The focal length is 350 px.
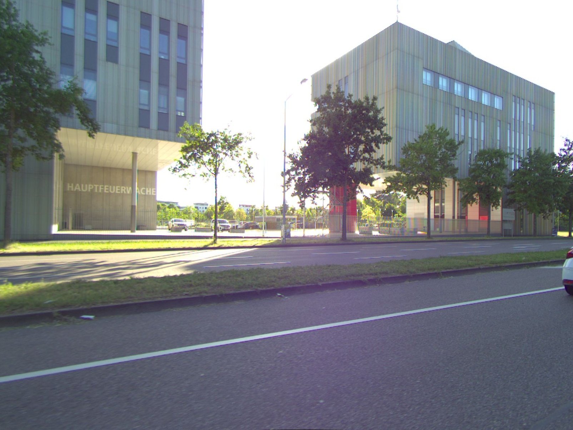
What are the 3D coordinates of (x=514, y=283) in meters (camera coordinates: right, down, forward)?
(5.22, 1.50, 7.80)

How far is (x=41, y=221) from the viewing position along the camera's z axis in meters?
23.4

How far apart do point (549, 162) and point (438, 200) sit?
694 inches

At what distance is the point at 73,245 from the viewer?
17.6 metres

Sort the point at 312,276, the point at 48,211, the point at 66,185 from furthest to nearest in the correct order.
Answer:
the point at 66,185 → the point at 48,211 → the point at 312,276

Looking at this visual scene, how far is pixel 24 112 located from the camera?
59.6 feet

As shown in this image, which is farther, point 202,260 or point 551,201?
point 551,201

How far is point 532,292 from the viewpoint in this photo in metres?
6.89

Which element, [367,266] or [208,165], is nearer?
[367,266]

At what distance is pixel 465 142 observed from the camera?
46.0m

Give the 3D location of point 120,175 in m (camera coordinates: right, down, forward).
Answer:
(-19.25, -4.44, 42.26)

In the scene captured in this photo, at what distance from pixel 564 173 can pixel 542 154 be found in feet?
19.0

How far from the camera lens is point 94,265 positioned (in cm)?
1063

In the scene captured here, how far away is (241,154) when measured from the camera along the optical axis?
863 inches

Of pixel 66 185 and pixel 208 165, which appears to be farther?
pixel 66 185

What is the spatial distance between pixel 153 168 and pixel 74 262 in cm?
3452

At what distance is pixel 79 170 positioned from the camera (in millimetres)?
40267

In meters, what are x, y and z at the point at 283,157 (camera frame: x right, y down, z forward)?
(-0.23, -3.78, 24.30)

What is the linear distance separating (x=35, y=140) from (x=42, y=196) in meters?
5.37

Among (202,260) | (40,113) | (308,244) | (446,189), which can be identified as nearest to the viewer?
(202,260)

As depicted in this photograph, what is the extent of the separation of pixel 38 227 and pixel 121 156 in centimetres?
2059

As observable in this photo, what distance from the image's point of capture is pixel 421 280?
26.4 feet

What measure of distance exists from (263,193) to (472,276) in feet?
81.6
